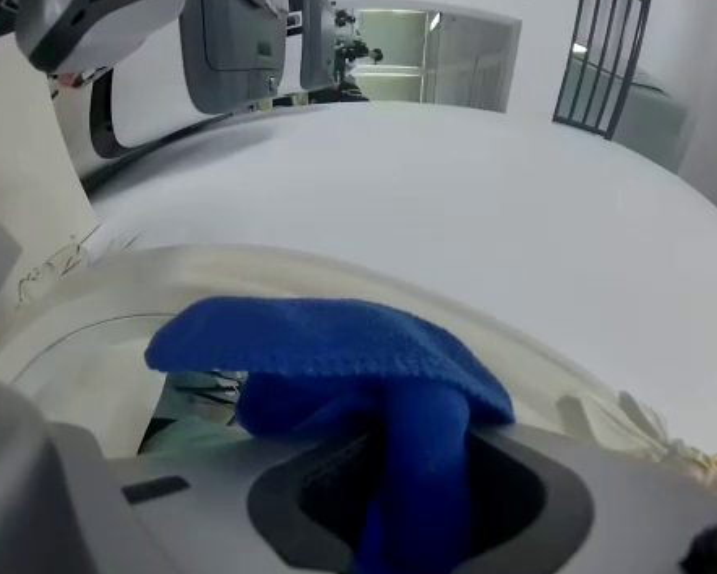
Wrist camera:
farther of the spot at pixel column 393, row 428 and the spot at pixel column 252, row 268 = The spot at pixel column 252, row 268
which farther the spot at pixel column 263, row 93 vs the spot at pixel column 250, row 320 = The spot at pixel column 263, row 93
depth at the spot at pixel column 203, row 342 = 9.9 cm
